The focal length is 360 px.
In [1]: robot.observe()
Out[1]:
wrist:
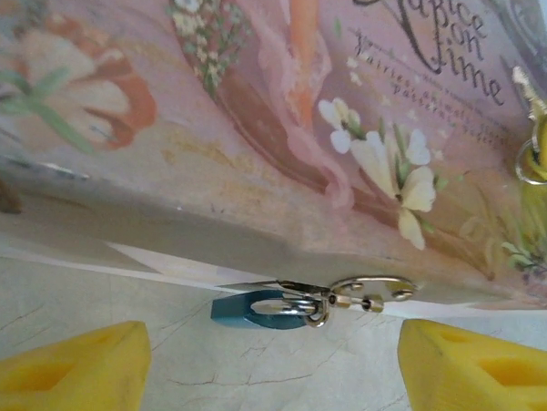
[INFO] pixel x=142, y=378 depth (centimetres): 9
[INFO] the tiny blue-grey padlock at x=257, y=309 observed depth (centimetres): 10
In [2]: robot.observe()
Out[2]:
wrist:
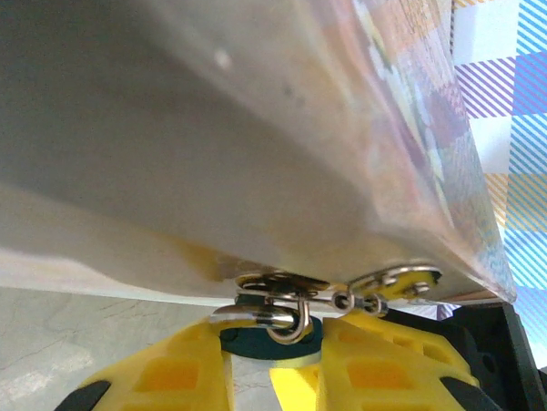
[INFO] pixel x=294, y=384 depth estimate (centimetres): 11
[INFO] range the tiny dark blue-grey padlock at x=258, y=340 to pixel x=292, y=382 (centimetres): 4
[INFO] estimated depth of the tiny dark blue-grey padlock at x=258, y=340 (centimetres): 9
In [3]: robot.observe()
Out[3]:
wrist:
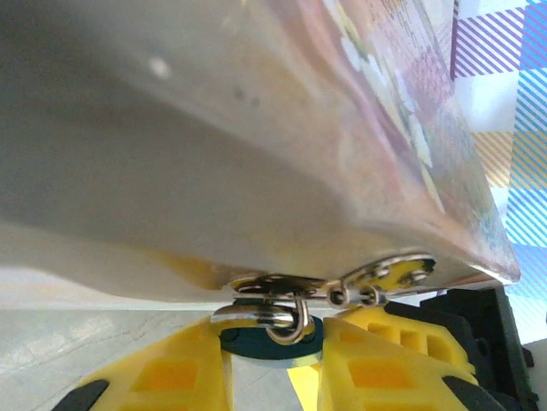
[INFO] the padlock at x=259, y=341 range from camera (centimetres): 8
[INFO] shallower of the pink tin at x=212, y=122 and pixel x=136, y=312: pink tin at x=212, y=122
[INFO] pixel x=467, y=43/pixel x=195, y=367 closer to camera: pixel x=195, y=367
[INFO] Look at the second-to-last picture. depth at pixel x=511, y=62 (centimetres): 54
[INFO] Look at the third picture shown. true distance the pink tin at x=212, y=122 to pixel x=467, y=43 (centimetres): 65
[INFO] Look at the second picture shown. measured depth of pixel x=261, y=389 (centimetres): 24
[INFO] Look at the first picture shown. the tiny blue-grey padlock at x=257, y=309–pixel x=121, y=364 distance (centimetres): 4
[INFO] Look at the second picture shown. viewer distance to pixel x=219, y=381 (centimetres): 7
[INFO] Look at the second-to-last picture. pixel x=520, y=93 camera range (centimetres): 53
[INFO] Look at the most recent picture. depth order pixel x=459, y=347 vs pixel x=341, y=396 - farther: pixel x=459, y=347
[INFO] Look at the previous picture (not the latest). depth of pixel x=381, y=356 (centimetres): 7
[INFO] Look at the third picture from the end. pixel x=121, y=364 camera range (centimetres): 8
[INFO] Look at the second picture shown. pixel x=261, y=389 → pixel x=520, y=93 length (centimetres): 56
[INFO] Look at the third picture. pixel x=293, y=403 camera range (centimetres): 29
